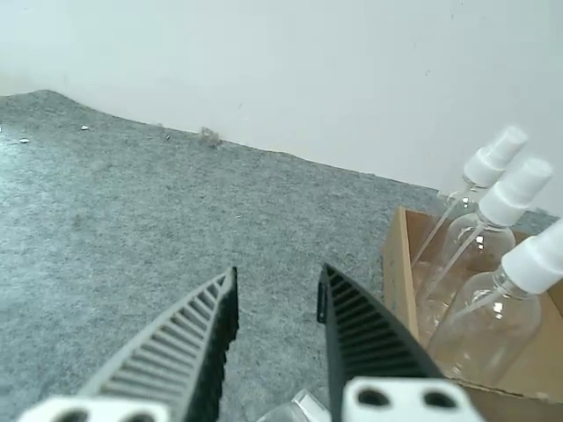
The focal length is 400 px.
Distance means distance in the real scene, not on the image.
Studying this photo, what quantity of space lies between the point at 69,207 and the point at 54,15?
0.956 feet

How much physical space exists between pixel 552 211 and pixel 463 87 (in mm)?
189

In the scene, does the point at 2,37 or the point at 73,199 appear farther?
the point at 2,37

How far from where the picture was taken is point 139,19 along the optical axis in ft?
1.516

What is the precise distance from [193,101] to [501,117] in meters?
0.355

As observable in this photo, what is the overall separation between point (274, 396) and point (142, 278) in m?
0.129

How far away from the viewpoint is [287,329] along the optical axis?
0.287 m

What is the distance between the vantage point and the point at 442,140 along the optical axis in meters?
0.450

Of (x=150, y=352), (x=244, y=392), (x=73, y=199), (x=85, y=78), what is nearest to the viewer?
(x=150, y=352)

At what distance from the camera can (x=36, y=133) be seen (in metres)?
0.427

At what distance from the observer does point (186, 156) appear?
0.445 metres

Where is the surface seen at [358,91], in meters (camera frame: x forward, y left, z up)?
(0.446, -0.088, 0.138)

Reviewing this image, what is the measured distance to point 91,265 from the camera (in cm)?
29.9

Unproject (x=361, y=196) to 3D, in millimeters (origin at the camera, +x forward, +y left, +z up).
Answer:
(422, -87, 19)

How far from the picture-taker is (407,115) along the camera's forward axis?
446 millimetres

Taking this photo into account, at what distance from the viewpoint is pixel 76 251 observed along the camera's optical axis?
12.06 inches

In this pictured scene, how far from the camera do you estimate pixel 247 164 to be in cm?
45.6

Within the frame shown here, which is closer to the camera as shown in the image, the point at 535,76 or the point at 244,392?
the point at 244,392

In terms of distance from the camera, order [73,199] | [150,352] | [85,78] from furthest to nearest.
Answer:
1. [85,78]
2. [73,199]
3. [150,352]

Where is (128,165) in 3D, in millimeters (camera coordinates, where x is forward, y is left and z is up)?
(404, 154, 49)

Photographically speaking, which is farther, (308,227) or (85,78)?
(85,78)

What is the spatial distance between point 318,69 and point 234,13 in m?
0.110

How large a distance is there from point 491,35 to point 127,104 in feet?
1.401
